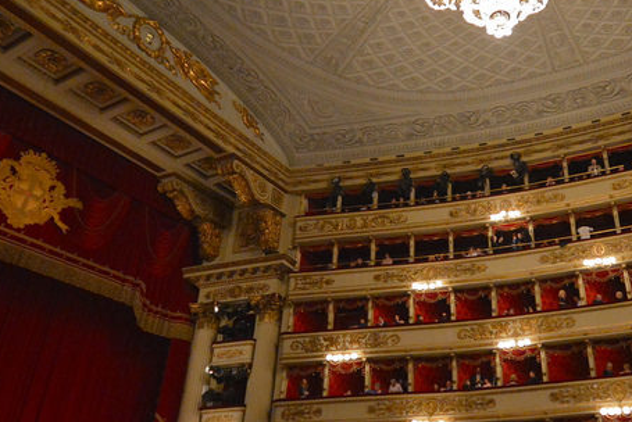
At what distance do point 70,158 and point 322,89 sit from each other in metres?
5.34

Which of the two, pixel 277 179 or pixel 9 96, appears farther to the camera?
pixel 277 179

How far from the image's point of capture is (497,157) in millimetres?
15660

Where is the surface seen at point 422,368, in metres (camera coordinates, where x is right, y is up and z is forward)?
(2.37, -3.39, 14.52)

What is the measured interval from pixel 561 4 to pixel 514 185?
14.6 feet

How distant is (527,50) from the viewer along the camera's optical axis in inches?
543

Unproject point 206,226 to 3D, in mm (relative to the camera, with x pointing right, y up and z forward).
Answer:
(-2362, -331, 16123)

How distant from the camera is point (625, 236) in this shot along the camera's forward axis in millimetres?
12979

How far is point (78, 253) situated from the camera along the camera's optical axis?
43.4ft

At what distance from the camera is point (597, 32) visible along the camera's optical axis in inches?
514

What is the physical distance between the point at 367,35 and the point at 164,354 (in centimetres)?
831

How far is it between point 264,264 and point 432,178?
4.50 metres

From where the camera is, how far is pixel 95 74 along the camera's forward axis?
1260 cm

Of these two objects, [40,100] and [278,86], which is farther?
[278,86]

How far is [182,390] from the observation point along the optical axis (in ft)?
50.3

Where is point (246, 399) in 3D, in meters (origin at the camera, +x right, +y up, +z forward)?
(-1.31, -3.86, 14.62)

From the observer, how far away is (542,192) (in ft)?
47.8

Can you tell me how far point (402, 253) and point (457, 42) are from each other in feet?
17.4

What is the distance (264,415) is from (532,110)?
8.90m

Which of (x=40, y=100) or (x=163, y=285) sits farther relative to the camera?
(x=163, y=285)

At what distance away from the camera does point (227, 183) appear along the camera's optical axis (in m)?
15.8
